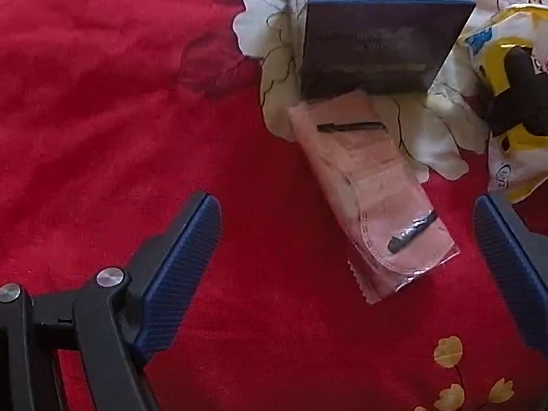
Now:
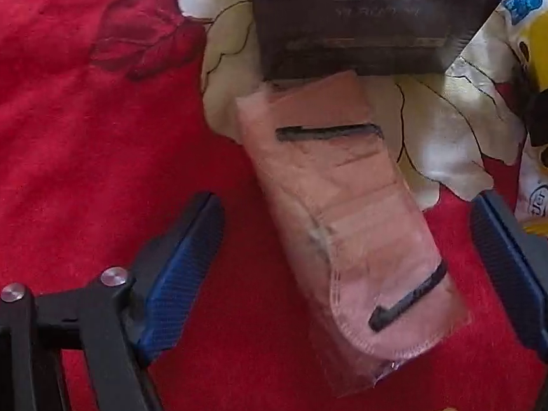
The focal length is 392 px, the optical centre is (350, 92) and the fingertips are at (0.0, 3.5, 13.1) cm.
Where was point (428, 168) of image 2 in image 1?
[420, 156]
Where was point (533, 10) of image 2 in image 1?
[485, 42]
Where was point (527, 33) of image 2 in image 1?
[483, 58]
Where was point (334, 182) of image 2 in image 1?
[357, 157]
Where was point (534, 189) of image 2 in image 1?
[499, 169]
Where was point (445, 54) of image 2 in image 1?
[426, 78]
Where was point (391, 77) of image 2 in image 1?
[389, 95]
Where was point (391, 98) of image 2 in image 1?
[390, 108]
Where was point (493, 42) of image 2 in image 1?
[459, 68]
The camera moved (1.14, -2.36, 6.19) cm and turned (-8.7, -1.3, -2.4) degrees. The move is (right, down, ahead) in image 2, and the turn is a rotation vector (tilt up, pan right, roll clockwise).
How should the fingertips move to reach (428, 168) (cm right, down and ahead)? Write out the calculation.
Match in image 1: (420, 156)
Lens distortion: small
Without the rotation = (420, 156) rotated by (8.7, 1.3, 2.4) degrees = (427, 99)
Disparity in y = 99 - 168 = -69 px
Pixels from centre = 99 - 92 = 7 px
Depth = (focal length * move down - pixels from centre * move ahead) / disparity = (392 * (-2.36) - 7 * 6.19) / (-69) = (-925.12 - 43.33) / (-69) = -968.45 / (-69) = 14.0 cm
Right of the camera = (x - centre x) * depth / focal length = (428 - 350) * 14.0 / 392 = 2.8 cm
Down from the camera = (y - centre y) * depth / focal length = (168 - 92) * 14.0 / 392 = 2.7 cm
From the fingertips = (right, down, depth) - fingertips = (2.8, 2.7, 14.0) - (0.0, 3.5, 13.1) = (2.8, -0.8, 0.9) cm
Would the fingertips close on that exact spot? maybe
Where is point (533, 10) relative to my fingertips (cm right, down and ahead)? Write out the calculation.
Match in image 1: (485, 42)
Lens distortion: too large to triangulate
Estimated depth ~ 13.6 cm
Right of the camera ~ 7.0 cm
Down from the camera ~ -3.1 cm
From the fingertips = (right, down, depth) - fingertips = (7.0, -3.1, 13.6) - (0.0, 3.5, 13.1) = (7.0, -6.6, 0.5) cm
Would the fingertips close on that exact spot? no
